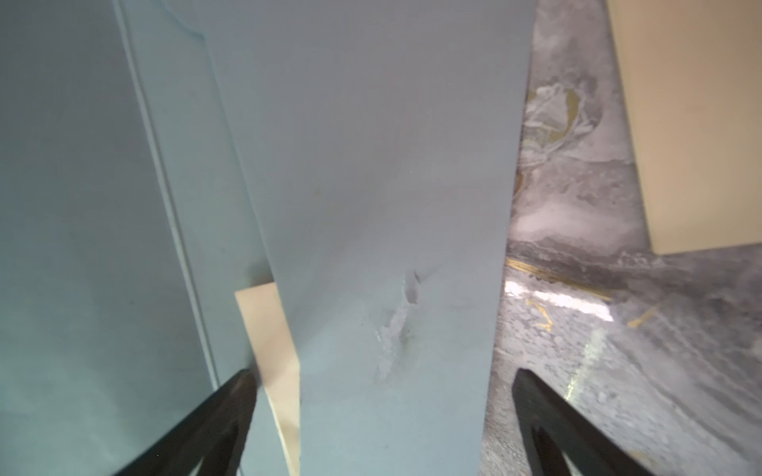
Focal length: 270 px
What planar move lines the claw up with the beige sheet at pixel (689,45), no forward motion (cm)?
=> 7.9 cm right, then 9.8 cm up
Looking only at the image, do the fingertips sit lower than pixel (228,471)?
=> no
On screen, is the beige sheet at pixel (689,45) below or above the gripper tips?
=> above
